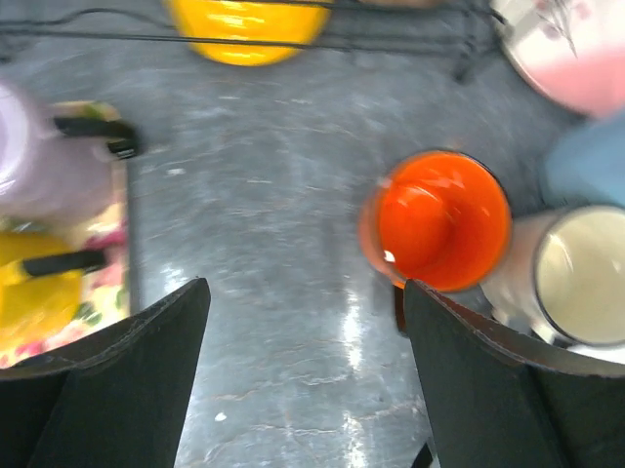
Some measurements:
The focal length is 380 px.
> After turning the image a quarter turn counterclockwise, would the black handle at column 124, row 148 sit below or above the orange mug at column 435, row 226?
below
> Does nudging the orange mug at column 435, row 226 on its left side, as the camera sees it, move it farther or closer, relative to the yellow mug at column 42, row 272?
farther
> If this photo were rotated 180 degrees, which would then sit nearer the top edge, the orange mug at column 435, row 226 or the black handle?
the orange mug
> Suppose the picture is shown in a mirror. Does the black handle then appear on the right?
yes
